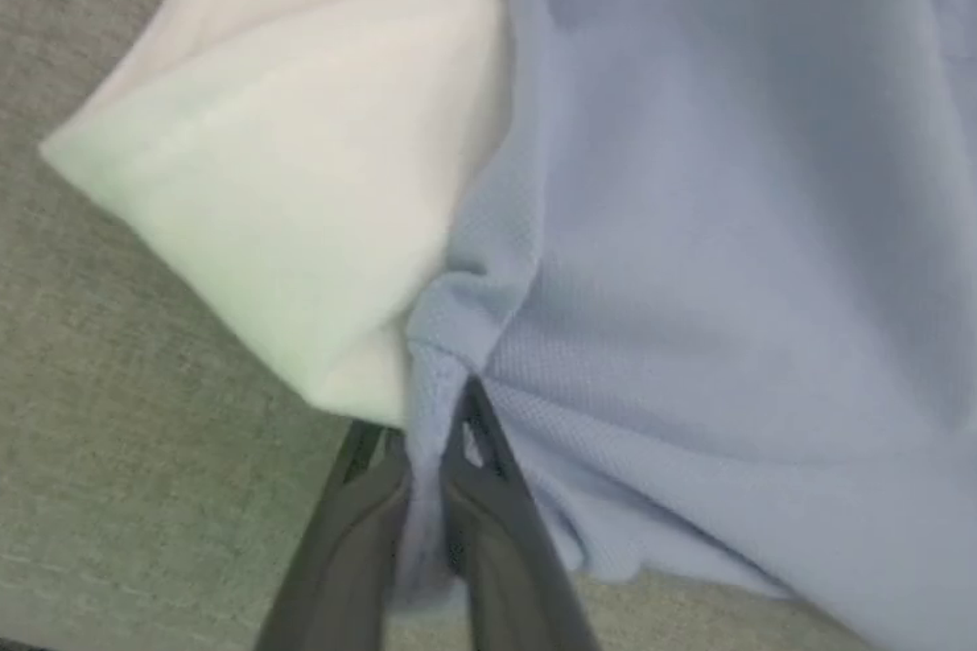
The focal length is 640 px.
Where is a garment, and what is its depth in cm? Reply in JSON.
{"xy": [281, 136], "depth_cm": 9.1}
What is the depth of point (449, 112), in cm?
9.9
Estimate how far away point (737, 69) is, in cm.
10.6
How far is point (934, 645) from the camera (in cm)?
14.4
